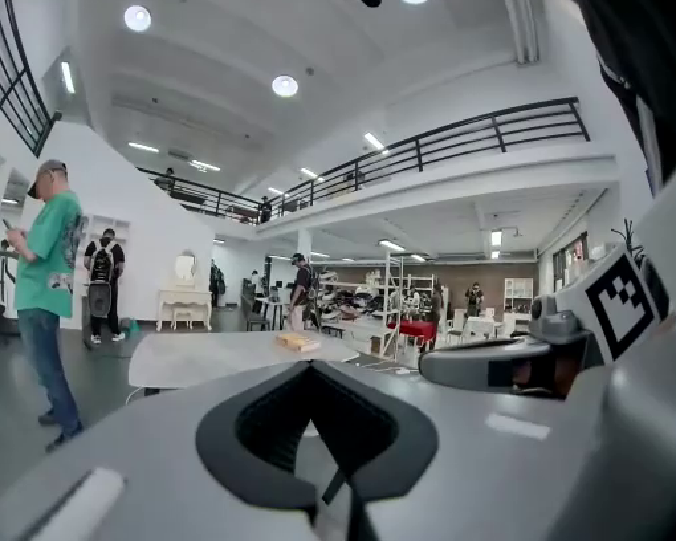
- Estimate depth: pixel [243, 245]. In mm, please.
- 5607 mm
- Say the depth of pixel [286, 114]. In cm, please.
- 410.5 cm
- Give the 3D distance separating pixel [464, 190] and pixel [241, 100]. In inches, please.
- 199.0 in
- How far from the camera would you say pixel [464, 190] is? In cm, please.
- 239.8 cm
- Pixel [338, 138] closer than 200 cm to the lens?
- no
